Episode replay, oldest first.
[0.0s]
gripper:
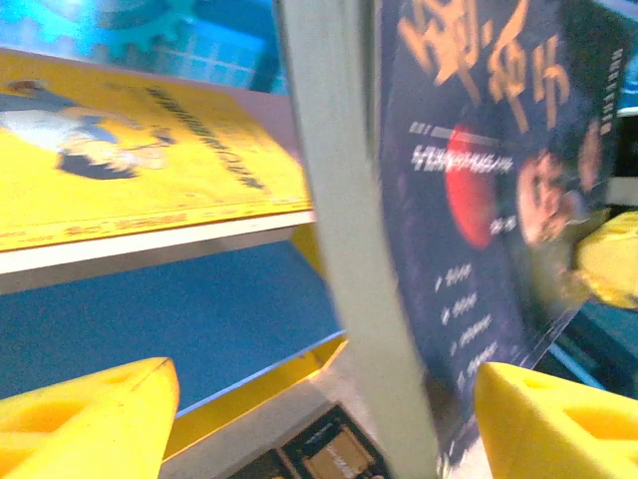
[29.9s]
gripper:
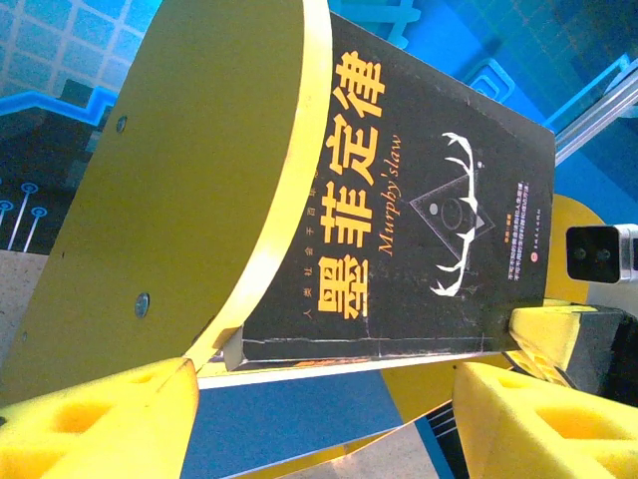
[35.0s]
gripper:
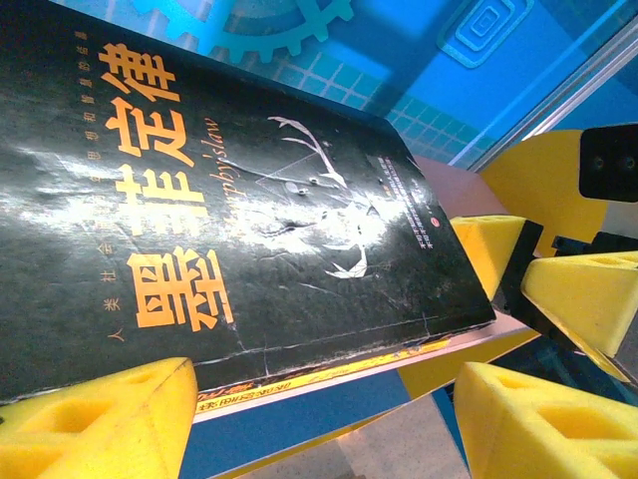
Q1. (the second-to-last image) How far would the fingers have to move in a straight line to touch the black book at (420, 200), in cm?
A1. 12.1 cm.

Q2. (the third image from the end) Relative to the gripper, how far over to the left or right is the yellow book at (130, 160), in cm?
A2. Left: 10.7 cm.

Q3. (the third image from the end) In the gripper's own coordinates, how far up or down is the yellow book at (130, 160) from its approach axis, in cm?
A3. Up: 1.5 cm.

